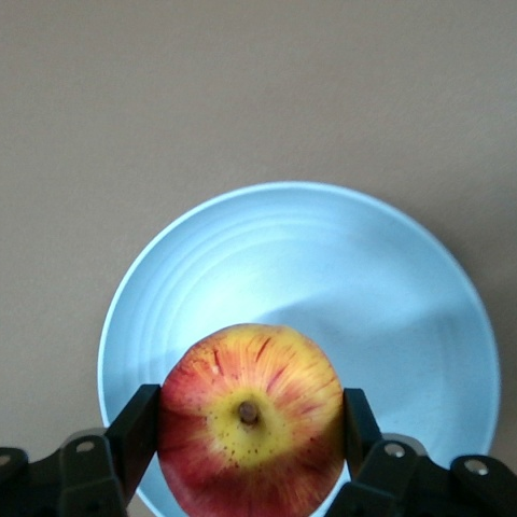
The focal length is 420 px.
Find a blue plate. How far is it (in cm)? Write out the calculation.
Position in the image: (319, 259)
Edges: (116, 292), (493, 338)
Size in pixels = sqrt((493 - 116)^2 + (338 - 292)^2) = 380 px
Actual size ≈ 18.4 cm
Distance from the camera = focal length * actual size / size in pixels = 420 * 18.4 / 380 = 20.3 cm
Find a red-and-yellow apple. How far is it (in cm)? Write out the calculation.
Position in the image: (251, 436)
Edges: (159, 420), (340, 420)
Size in pixels = 340 - 159 = 181 px
Actual size ≈ 6.0 cm
Distance from the camera = focal length * actual size / size in pixels = 420 * 6.0 / 181 = 13.9 cm
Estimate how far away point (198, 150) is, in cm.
23.1
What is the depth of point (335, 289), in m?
0.222
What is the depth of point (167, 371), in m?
0.231
